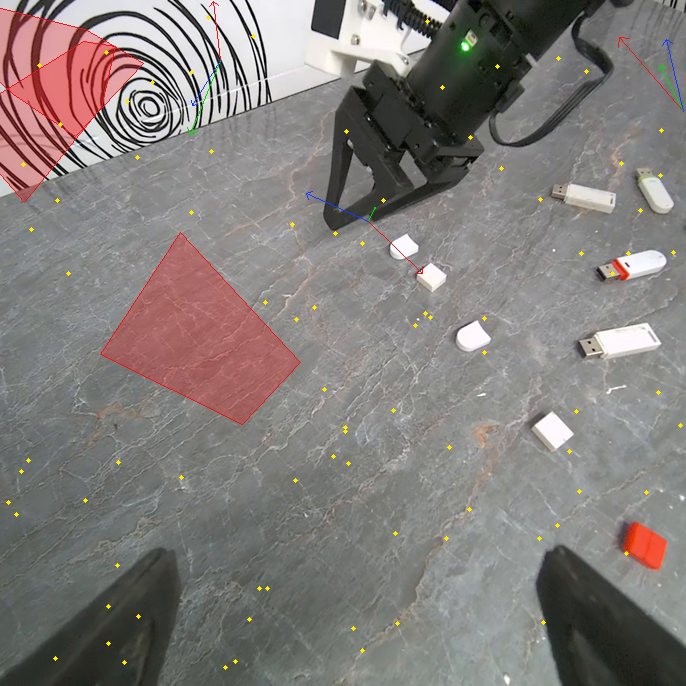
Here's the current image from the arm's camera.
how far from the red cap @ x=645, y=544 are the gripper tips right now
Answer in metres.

0.20 m

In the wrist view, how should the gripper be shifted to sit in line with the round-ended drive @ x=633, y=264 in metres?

Right 0.22 m, then up 0.00 m

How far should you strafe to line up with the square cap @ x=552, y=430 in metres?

Right 0.12 m

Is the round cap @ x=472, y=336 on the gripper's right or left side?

Right

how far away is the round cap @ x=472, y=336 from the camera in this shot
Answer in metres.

0.28 m

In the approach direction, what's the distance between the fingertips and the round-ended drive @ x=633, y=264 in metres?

0.24 m

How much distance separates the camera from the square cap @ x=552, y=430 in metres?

0.24 m

